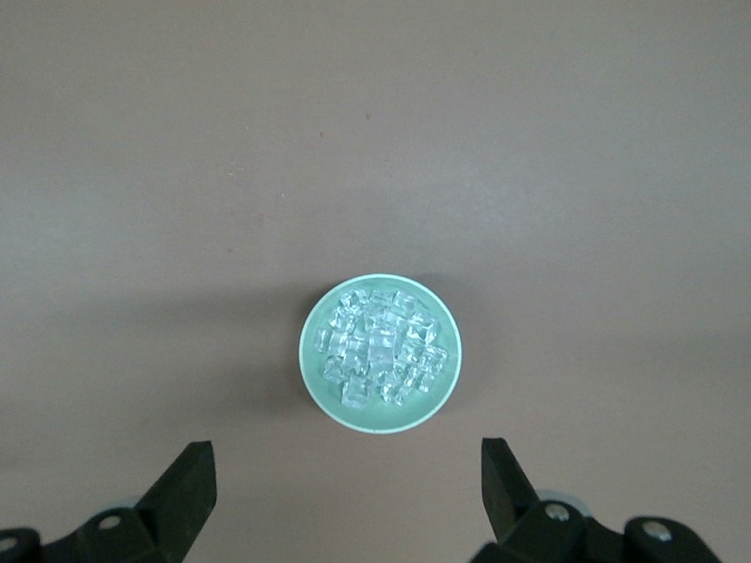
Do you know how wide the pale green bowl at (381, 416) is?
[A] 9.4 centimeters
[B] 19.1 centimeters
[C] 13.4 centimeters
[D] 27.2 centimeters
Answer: C
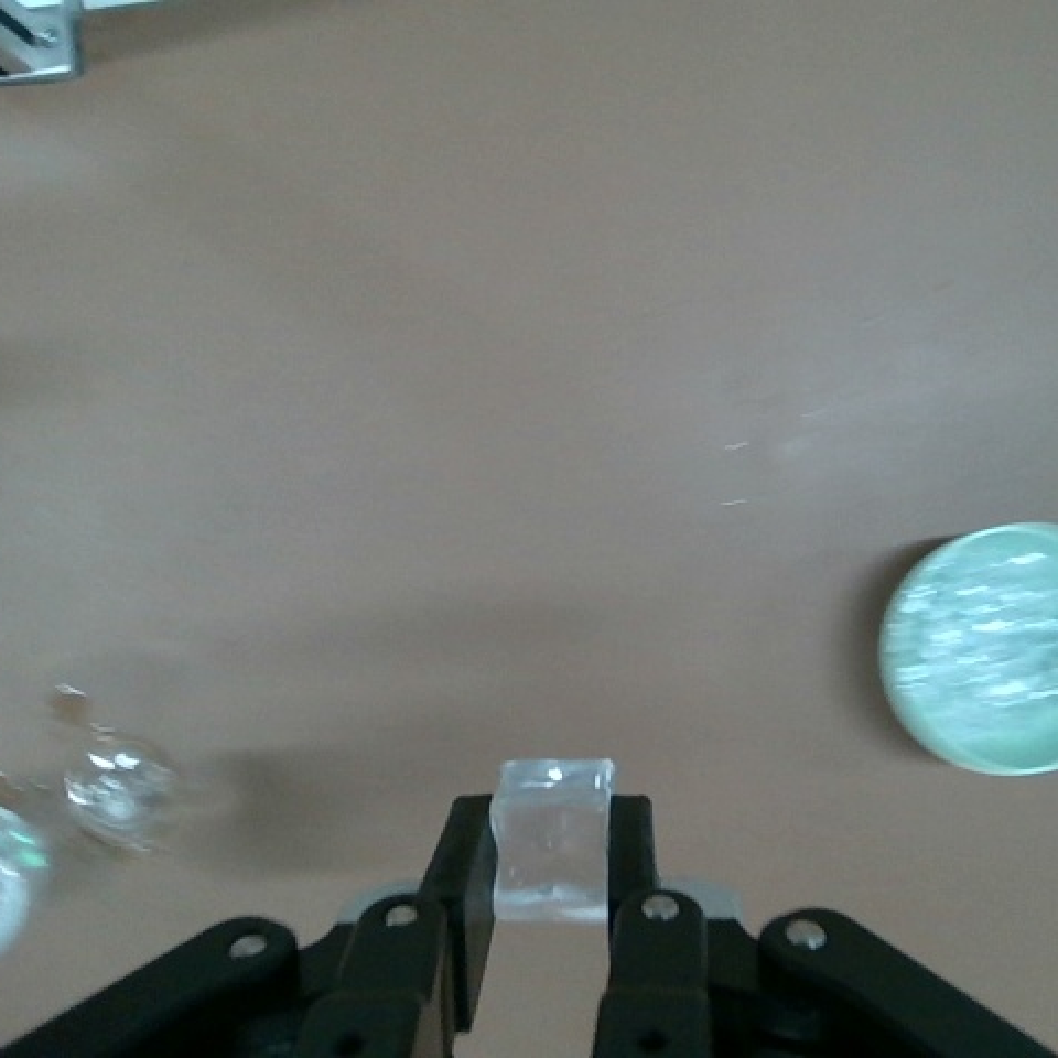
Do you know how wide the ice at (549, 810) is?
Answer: 1.9 centimeters
